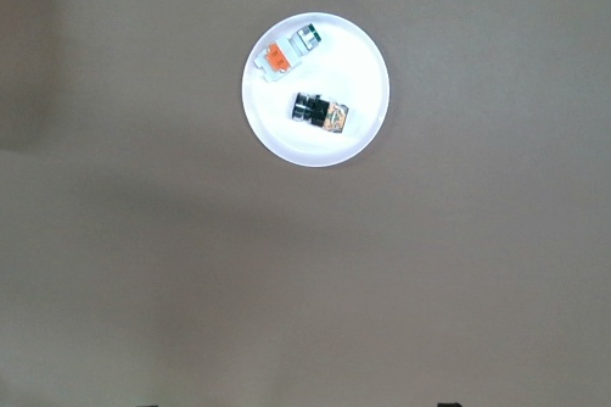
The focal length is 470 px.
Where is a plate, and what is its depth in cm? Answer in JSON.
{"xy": [343, 70], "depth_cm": 58.7}
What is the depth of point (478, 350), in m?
0.699
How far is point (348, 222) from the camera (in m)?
0.649
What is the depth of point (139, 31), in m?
0.586
